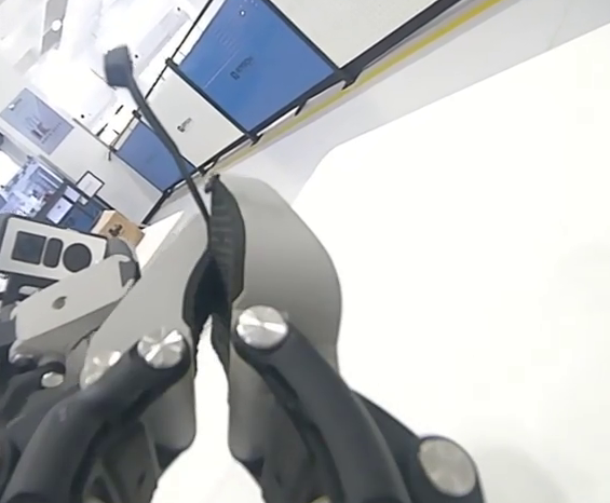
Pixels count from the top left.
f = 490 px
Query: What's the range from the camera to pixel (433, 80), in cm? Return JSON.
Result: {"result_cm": 241.1}
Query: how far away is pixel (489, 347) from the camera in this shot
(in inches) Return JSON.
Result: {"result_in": 12.6}
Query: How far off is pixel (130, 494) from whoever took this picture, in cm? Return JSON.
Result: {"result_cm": 8.2}
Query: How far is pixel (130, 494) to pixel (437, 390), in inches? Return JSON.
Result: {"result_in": 10.8}
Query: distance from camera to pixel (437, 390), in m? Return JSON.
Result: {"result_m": 0.328}
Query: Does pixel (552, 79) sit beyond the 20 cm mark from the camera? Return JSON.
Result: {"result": true}
